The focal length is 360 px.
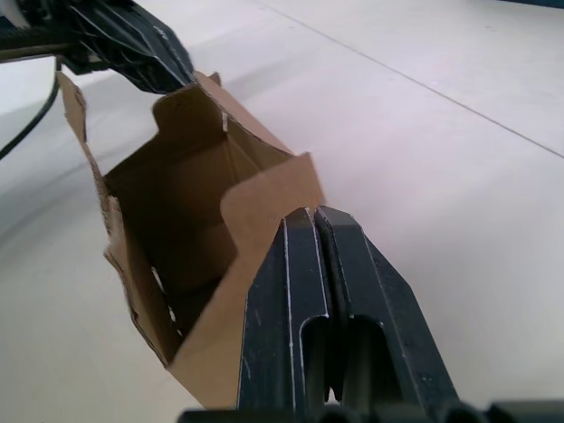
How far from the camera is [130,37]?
0.154 metres

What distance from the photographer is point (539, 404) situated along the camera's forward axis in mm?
44

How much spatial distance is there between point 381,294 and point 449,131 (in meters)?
0.221

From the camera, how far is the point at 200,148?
17.8cm

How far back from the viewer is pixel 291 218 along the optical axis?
0.267ft

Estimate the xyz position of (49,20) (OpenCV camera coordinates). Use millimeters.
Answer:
(-110, -91, 165)

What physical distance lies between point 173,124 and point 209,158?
0.086ft

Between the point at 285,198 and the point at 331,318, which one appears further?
the point at 285,198

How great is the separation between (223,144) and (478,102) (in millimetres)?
201

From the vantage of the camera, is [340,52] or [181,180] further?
[340,52]

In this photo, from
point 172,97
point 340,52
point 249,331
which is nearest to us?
point 249,331

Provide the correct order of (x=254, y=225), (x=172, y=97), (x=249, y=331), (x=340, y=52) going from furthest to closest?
(x=340, y=52) → (x=172, y=97) → (x=254, y=225) → (x=249, y=331)

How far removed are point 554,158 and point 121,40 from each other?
0.820ft

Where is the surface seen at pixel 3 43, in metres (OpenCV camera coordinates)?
(-0.123, -0.074, 0.153)

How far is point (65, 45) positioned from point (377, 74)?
239 millimetres

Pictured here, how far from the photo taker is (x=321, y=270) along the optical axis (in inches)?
2.60

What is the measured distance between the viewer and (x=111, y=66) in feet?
0.561

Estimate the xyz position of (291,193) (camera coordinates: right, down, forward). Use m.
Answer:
(0.003, -0.005, 0.102)

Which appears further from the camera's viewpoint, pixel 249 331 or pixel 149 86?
pixel 149 86

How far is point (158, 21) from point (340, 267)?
15.3cm

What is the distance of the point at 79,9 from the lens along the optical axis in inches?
6.28

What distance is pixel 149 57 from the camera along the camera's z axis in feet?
0.493

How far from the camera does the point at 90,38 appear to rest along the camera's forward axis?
16.5cm
